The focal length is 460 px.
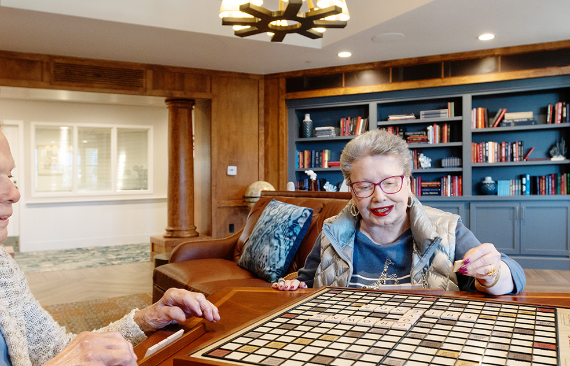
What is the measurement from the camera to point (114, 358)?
729 millimetres

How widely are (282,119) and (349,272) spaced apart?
533 cm

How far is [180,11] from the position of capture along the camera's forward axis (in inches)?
195

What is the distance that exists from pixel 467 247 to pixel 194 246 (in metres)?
2.20

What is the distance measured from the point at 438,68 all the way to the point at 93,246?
21.1ft

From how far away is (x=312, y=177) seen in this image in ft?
21.6

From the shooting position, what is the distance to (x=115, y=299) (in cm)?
445

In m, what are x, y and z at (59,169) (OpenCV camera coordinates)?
(-3.78, -0.21, 8.18)

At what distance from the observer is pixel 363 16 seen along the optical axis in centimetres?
492

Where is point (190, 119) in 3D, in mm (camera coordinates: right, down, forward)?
(-1330, -888, 6729)

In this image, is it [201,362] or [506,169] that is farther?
[506,169]

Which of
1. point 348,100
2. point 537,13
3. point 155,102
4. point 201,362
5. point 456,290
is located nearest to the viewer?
point 201,362

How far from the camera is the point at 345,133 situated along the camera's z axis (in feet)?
21.6

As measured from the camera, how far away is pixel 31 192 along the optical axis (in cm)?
788

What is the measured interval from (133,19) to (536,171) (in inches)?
197

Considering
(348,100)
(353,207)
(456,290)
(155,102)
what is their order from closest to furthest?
(456,290) → (353,207) → (348,100) → (155,102)

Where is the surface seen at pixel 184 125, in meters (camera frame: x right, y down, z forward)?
(-1.39, -0.79, 6.64)

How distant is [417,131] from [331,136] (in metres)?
1.22

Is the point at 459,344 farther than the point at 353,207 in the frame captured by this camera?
No

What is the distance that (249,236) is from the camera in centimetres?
322

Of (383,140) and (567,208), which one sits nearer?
(383,140)

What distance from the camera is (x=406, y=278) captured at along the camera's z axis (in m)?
1.63

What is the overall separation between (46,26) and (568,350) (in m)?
5.35
